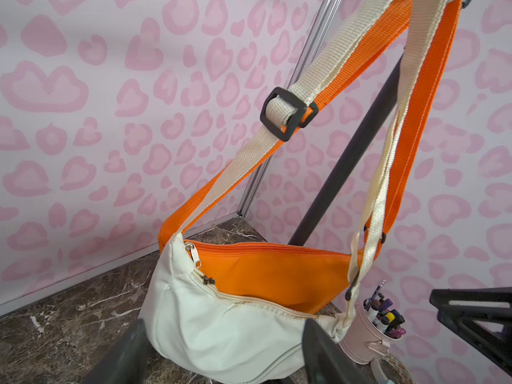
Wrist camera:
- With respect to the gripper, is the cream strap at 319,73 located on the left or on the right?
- Right.
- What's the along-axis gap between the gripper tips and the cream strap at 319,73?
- ~12.5 cm.
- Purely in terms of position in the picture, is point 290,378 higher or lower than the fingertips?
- Lower.
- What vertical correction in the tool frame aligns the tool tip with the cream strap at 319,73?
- 8.1 cm up.
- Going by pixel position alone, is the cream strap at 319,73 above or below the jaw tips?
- Above.
